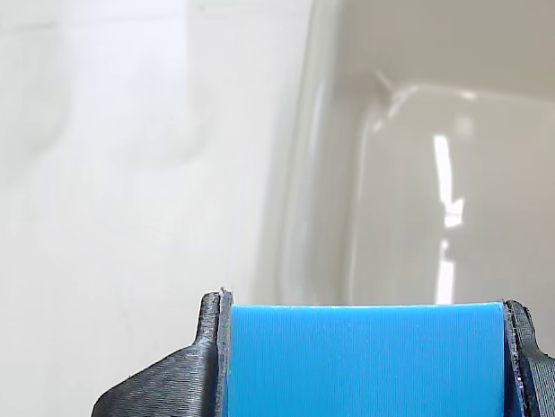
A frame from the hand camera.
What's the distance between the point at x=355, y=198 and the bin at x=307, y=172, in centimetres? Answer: ~2.8 centimetres
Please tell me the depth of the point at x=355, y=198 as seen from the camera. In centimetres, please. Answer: ~31.5 centimetres
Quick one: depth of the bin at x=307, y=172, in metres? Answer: ~0.316 metres
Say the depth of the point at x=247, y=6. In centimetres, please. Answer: ~36.0 centimetres
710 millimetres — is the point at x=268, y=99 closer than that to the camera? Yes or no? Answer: yes
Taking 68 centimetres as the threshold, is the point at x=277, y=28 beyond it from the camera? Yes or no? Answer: no
